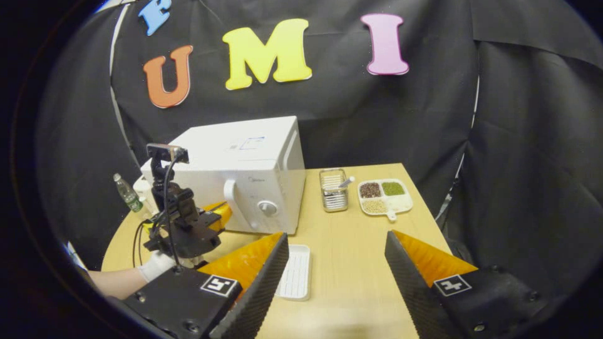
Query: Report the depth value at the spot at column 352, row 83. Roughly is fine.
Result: The estimated depth of the spot at column 352, row 83 from the camera is 0.68 m.
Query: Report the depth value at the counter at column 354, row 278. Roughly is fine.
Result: The estimated depth of the counter at column 354, row 278 from the camera is 0.36 m.
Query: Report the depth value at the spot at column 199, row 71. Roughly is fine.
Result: The estimated depth of the spot at column 199, row 71 from the camera is 0.69 m.
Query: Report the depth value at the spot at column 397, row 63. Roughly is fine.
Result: The estimated depth of the spot at column 397, row 63 from the camera is 0.60 m.
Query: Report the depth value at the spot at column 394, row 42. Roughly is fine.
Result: The estimated depth of the spot at column 394, row 42 from the camera is 0.55 m.
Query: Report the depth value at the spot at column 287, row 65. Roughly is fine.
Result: The estimated depth of the spot at column 287, row 65 from the camera is 0.68 m.
